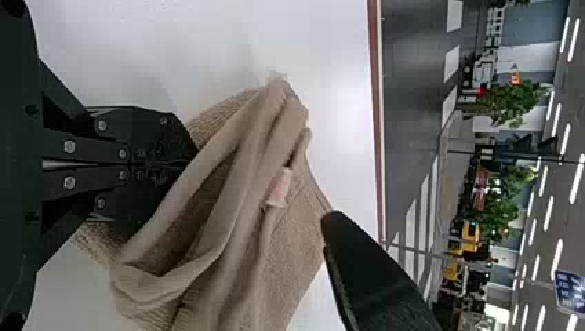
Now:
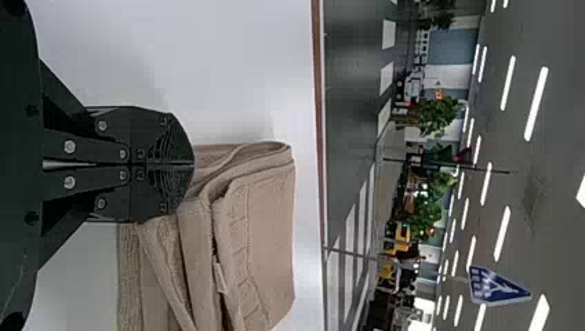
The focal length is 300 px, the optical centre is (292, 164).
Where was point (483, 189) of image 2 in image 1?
[573, 185]
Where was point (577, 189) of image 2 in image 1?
out of view
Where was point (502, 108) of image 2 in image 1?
out of view
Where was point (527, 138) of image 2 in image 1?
out of view
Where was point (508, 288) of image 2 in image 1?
out of view
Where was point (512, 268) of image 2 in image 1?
out of view
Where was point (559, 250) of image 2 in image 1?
out of view
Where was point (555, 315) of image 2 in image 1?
out of view
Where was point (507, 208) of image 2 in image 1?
out of view
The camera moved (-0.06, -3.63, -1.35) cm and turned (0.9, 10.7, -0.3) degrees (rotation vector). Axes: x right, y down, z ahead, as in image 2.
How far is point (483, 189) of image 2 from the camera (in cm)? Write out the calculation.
Match in image 1: (573, 185)
Lens distortion: small
Corrected for the turn = (573, 185) rotated by (-0.9, -10.7, 0.3) degrees = (483, 188)
Parallax in y = 188 - 189 = -1 px, too small to triangulate
Depth ≈ 770.9 cm
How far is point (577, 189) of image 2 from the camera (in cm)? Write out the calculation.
Match in image 1: out of view, so can't triangulate
Depth ≈ 350.6 cm
